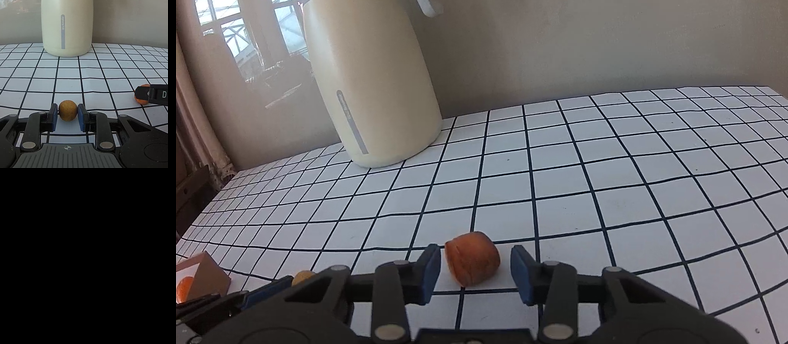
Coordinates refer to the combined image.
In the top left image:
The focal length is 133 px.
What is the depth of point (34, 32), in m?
0.419
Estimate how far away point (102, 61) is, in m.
0.303
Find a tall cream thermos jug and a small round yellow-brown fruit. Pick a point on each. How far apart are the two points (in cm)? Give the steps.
Tall cream thermos jug: pixel (68, 11), depth ~ 25.7 cm
Small round yellow-brown fruit: pixel (68, 110), depth ~ 13.8 cm
Difference in the image plane ~ 17.2 cm
Depth difference = 25.7 - 13.8 = 11.9 cm
Distance = sqrt(difference in the image plane**2 + depth difference**2) = sqrt(17.2**2 + 11.9**2) = 20.9 cm
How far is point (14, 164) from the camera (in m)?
0.046
